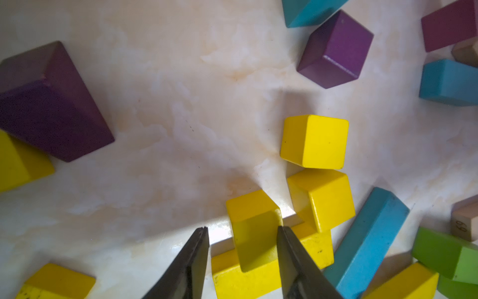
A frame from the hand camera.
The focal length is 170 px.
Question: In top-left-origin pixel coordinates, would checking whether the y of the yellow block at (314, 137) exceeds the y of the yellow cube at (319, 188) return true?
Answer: no

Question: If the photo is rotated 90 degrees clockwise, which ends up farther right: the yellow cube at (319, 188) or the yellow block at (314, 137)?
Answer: the yellow block

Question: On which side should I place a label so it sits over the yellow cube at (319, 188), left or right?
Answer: right

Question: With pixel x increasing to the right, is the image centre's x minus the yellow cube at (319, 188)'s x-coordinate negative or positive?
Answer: negative

